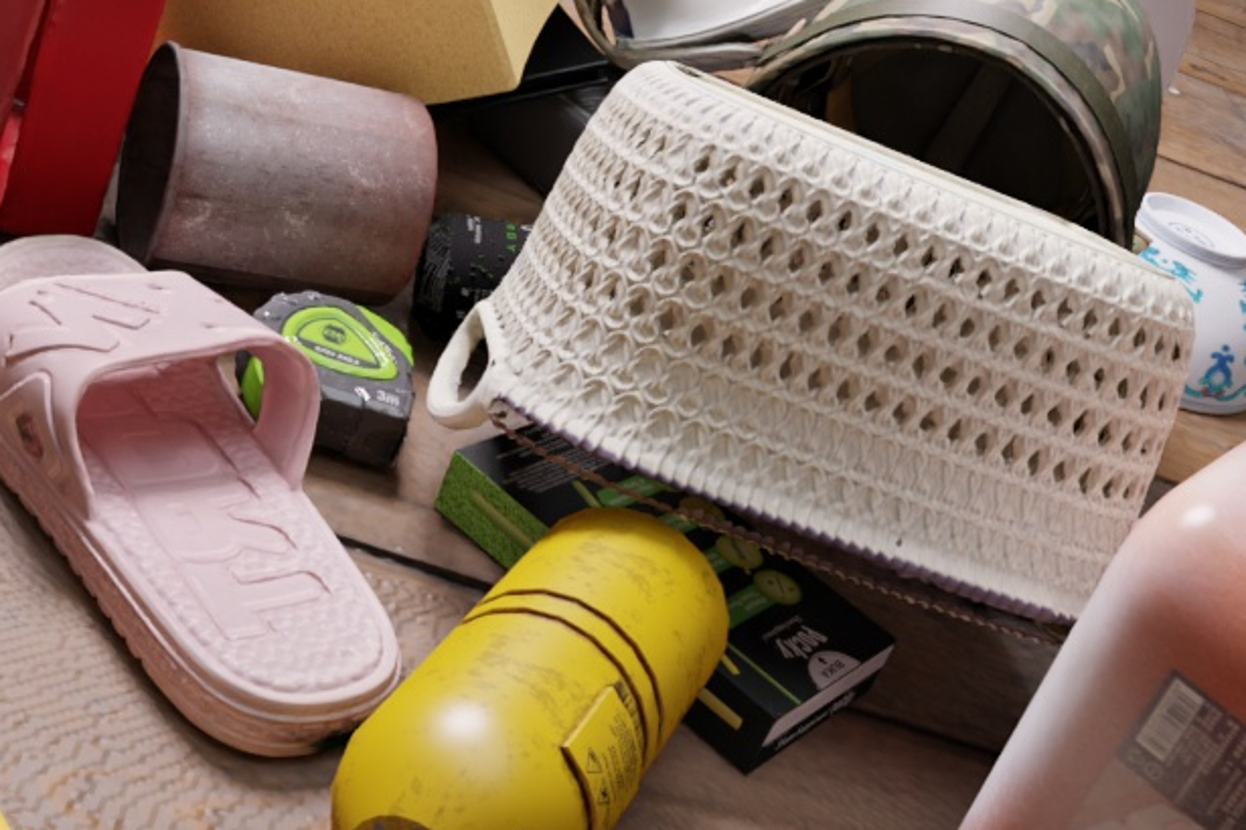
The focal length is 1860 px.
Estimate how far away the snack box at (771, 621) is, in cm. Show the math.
Opposite edges: (486, 437), (822, 720)
Real size: about 15.4 cm
Size in the image = sqrt((822 - 486)^2 + (720 - 437)^2) = 439 px
Distance = focal length * real size / size in the image = 1860 * 15.4 / 439 = 65.2 cm
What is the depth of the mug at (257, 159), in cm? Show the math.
Opposite edges: (121, 147), (433, 216)
Real size: about 12.8 cm
Size in the image = sqrt((433 - 121)^2 + (216 - 147)^2) = 320 px
Distance = focal length * real size / size in the image = 1860 * 12.8 / 320 = 74.4 cm
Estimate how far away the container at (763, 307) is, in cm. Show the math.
Opposite edges: (530, 229), (1165, 452)
Real size: about 23.7 cm
Size in the image = sqrt((1165 - 530)^2 + (452 - 229)^2) = 673 px
Distance = focal length * real size / size in the image = 1860 * 23.7 / 673 = 65.5 cm
